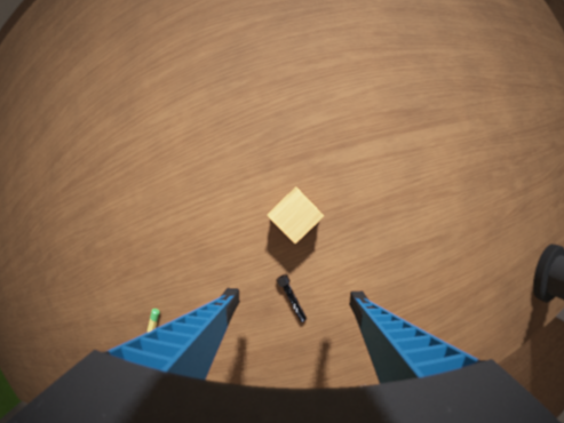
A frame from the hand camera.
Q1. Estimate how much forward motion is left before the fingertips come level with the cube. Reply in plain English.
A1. Approx. 38 mm.

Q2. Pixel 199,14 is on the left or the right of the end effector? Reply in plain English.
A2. left

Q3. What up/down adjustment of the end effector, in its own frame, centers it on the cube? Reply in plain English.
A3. The cube is 53 mm up.

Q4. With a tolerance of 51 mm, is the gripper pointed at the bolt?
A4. Yes.

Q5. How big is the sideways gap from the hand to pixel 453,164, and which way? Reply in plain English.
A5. I'd say 168 mm to the right.

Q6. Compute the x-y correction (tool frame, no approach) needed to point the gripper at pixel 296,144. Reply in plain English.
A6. 1 mm to the right and 117 mm up, roughly.

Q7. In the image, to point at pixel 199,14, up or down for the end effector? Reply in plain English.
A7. I'd say up.

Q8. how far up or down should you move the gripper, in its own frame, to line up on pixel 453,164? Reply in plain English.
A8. Go 108 mm up.

